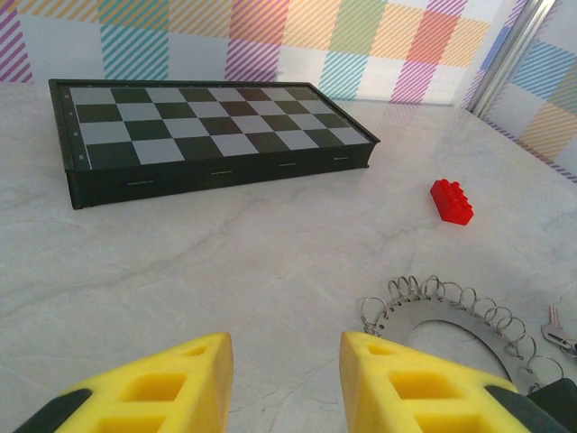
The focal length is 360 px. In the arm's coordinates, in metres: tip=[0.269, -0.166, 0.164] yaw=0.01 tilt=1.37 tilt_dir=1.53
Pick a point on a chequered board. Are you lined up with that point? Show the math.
Chequered board: at (207, 131)
Where the gripper would land if lowered vertically: below the picture
Error right in the picture ≈ -0.062 m
Error up in the picture ≈ 0.311 m
Picture right, in the arm's axes = (cos(yaw), sin(yaw)) = (cos(0.01), sin(0.01)) = (1.000, 0.010)
Picture up, in the arm's axes = (-sin(yaw), cos(yaw)) = (-0.010, 1.000)
Move = error right · picture right + error up · picture up = -0.062 · (1.000, 0.010) + 0.311 · (-0.010, 1.000) = (-0.065, 0.310) m
New position = tip + move = (0.269, -0.166) + (-0.065, 0.310) = (0.204, 0.144) m
Distance to move = √((-0.065)² + 0.310²) = 0.317 m
Lined up (within 0.02 m)? 0.317 ≥ 0.02, so no
